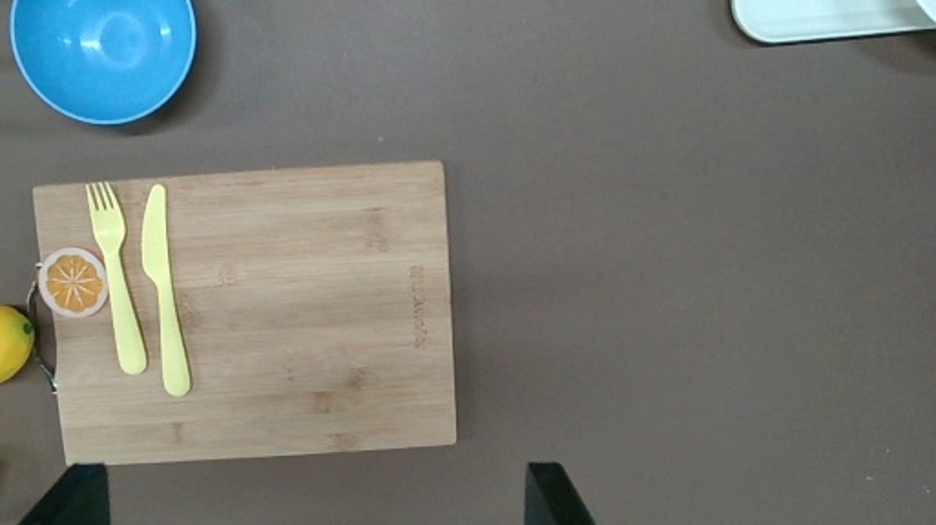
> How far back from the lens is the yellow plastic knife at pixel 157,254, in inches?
22.2 in
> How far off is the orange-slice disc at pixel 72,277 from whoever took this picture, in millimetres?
567 mm
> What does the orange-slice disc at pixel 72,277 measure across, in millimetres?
55 mm
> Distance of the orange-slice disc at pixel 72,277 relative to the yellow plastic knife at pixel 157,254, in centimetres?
7.3 cm
